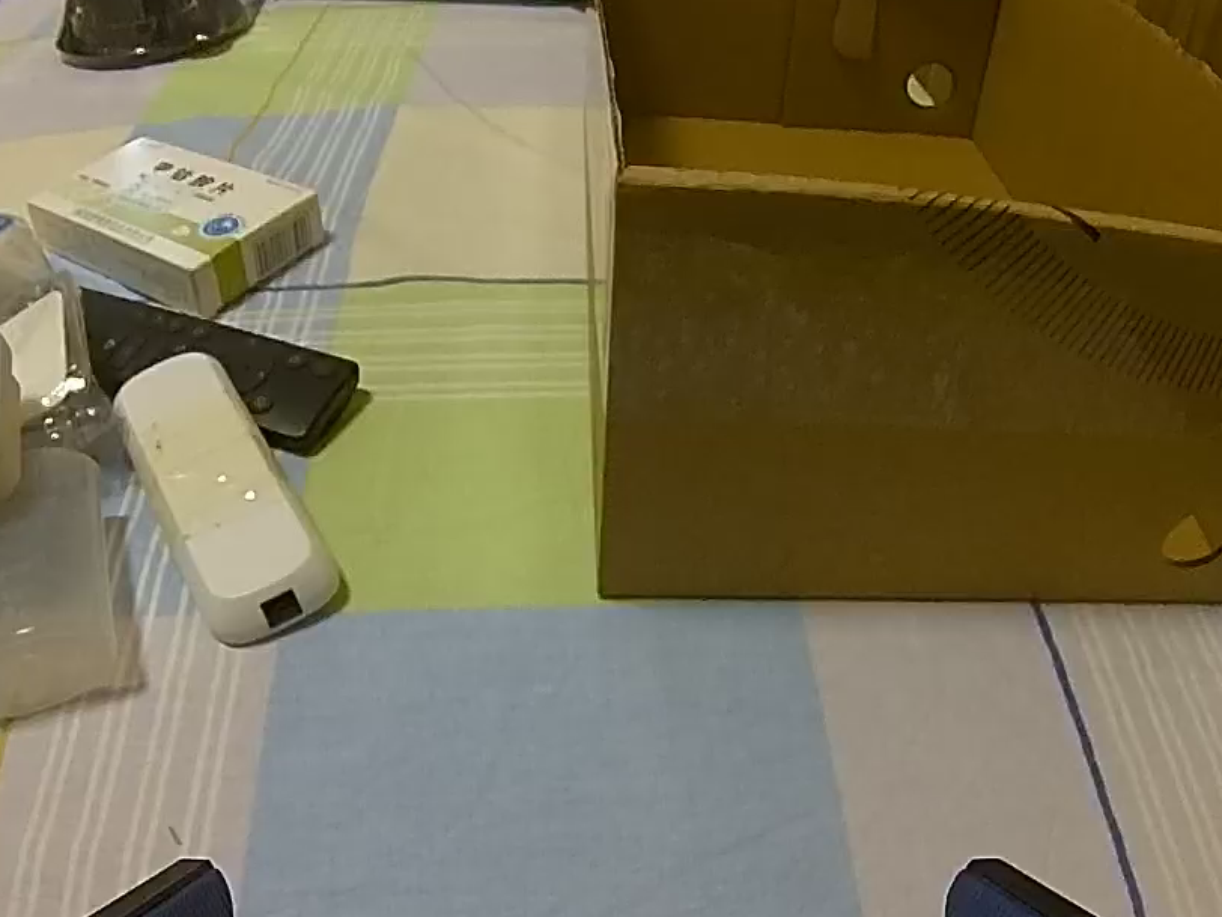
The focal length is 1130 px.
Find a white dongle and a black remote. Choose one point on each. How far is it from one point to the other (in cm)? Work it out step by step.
White dongle: pixel (261, 571), depth ≈ 29.9 cm
Black remote: pixel (294, 387), depth ≈ 36.1 cm
Offset in the image plane ≈ 6.3 cm
Depth offset = 36.1 − 29.9 = 6.2 cm
Total distance = √(offset in the image plane² + depth offset²) = √(6.3² + 6.2²) = 8.8 cm
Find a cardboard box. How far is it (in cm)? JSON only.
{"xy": [962, 292], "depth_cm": 24.0}
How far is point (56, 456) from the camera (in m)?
0.321
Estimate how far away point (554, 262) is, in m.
0.441
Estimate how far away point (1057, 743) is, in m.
0.286
